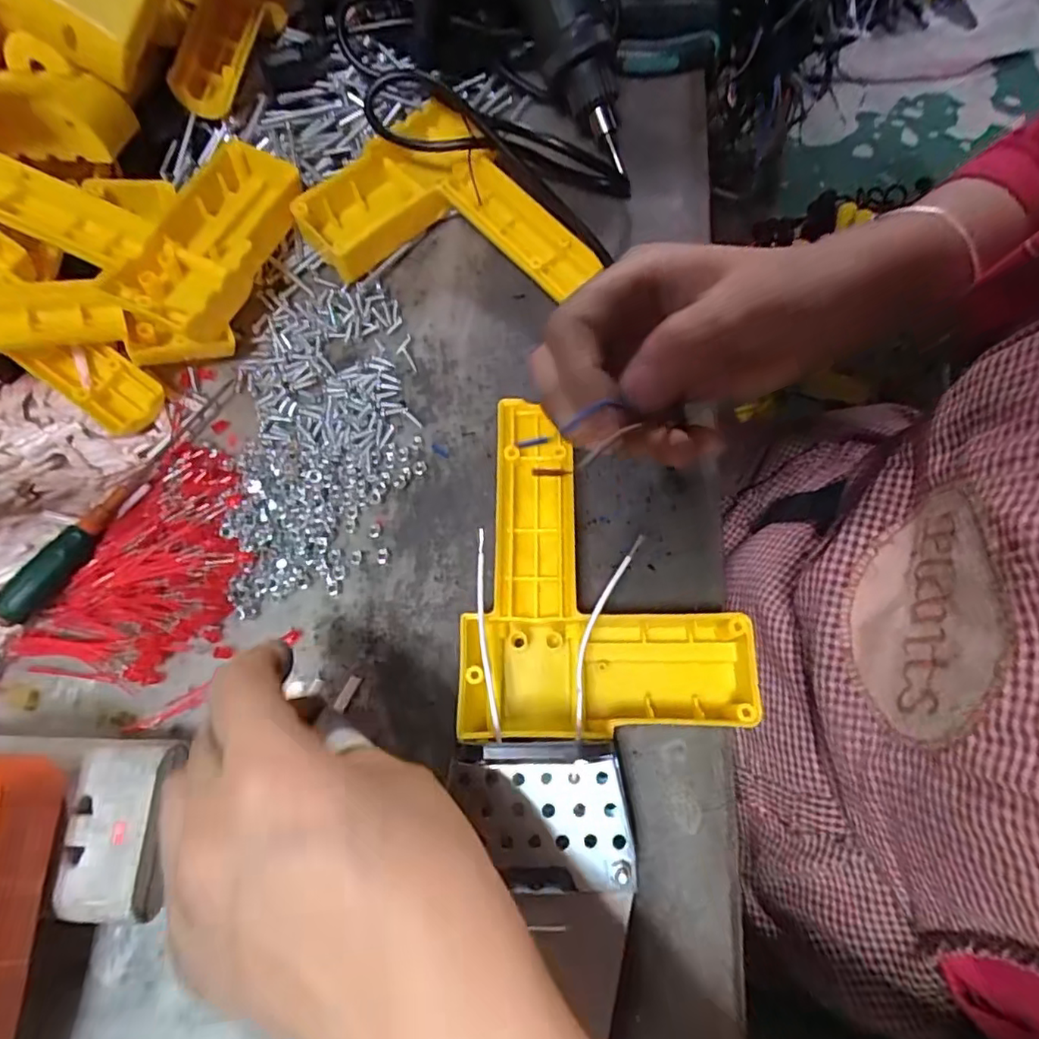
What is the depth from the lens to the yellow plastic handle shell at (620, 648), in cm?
25.9
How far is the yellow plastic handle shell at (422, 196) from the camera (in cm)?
32.7
